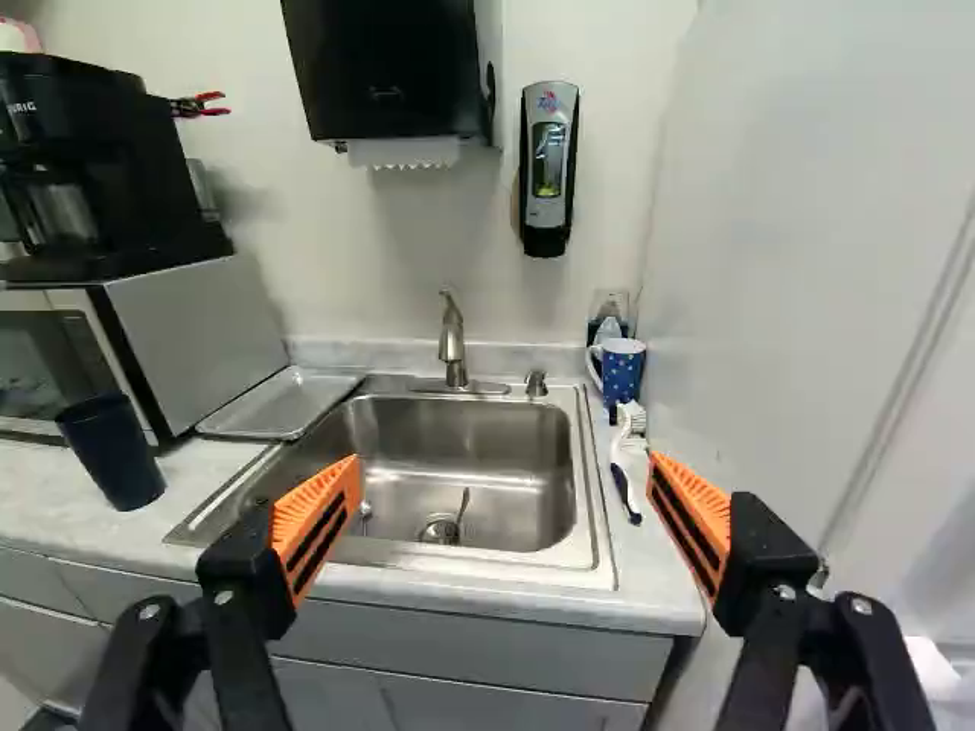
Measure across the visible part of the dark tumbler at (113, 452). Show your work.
Physical span ≈ 19.0 cm
Edges: (87, 399), (141, 508)
Span in the image = √((141 − 87)² + (508 − 399)²) = 122 px
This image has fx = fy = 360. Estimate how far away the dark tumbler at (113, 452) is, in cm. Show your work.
Depth = focal length × physical span ÷ span in the image = 360 × 19.0 ÷ 122 = 56.1 cm
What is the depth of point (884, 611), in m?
0.097
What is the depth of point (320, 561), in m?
0.145
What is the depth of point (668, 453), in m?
0.569
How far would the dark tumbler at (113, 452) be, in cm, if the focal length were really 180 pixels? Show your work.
Depth = focal length × physical span ÷ span in the image = 180 × 19.0 ÷ 122 = 28.0 cm
